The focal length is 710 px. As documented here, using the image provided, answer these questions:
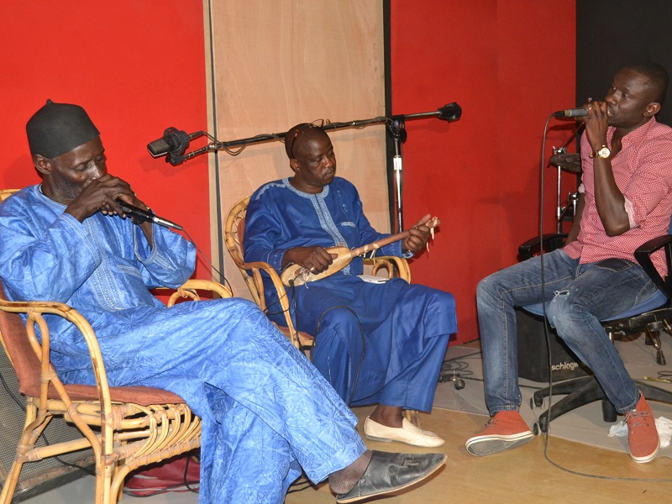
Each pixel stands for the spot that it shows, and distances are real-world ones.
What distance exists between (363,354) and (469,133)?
228cm

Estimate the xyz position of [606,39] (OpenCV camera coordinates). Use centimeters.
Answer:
(199, -157, 521)

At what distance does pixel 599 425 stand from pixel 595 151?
120 centimetres

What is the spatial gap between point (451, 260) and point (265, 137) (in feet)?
5.96

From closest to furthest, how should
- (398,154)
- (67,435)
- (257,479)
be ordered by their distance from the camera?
(257,479), (67,435), (398,154)

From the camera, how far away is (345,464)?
2057 mm

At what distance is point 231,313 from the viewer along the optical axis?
6.95 feet

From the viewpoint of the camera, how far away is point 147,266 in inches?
98.2

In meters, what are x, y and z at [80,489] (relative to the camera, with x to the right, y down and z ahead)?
(-0.97, 0.90, 2.69)

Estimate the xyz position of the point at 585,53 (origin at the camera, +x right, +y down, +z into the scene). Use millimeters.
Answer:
(1889, -1502, 5354)

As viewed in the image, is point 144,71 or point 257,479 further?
point 144,71

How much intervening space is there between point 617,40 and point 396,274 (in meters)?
2.62

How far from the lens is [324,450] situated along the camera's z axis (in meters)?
2.04

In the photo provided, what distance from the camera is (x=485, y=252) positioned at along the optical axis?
4.88 meters

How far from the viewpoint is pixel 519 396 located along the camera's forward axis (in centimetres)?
297

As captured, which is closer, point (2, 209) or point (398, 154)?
point (2, 209)

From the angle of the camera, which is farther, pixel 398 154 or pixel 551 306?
pixel 398 154

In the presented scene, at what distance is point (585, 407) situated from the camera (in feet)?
11.0

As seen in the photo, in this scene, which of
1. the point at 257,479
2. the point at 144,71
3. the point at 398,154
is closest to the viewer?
the point at 257,479

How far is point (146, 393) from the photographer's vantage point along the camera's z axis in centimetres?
202

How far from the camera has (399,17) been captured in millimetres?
4268

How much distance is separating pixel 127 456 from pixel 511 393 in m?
1.62

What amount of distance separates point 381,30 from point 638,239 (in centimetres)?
199
